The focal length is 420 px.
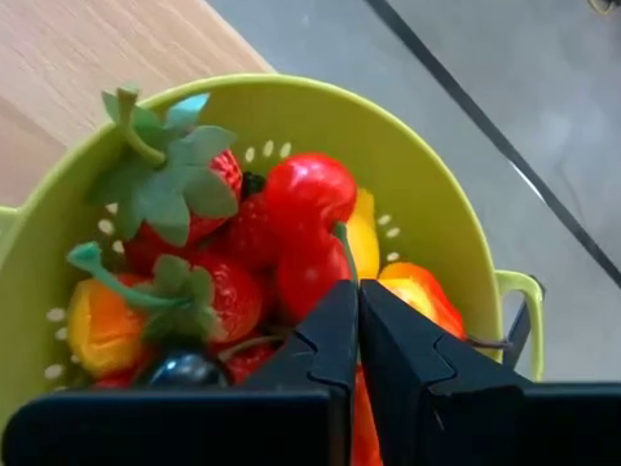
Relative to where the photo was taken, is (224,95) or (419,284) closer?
(224,95)

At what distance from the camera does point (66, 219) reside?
105 millimetres

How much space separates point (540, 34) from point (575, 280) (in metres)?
1.141

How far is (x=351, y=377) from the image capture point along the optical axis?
6.5 cm

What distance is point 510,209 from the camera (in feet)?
5.607

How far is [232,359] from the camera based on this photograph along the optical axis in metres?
0.116

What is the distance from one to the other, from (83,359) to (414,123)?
1.552 m

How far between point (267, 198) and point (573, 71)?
94.06 inches

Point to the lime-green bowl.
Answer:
[457, 246]

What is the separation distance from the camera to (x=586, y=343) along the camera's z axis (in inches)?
72.61

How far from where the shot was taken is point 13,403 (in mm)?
100

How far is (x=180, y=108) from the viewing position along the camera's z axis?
0.105 metres

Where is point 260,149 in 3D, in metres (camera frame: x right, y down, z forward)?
(-0.016, -0.028, 0.142)

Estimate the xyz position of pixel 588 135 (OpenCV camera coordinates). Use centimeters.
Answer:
(134.7, -47.4, 198.0)

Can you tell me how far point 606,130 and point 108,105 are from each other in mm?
2527

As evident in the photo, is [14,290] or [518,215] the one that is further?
[518,215]

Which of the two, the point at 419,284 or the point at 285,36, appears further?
the point at 285,36

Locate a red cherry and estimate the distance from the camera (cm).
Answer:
[300, 194], 11.4 cm

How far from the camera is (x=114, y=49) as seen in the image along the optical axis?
171 millimetres
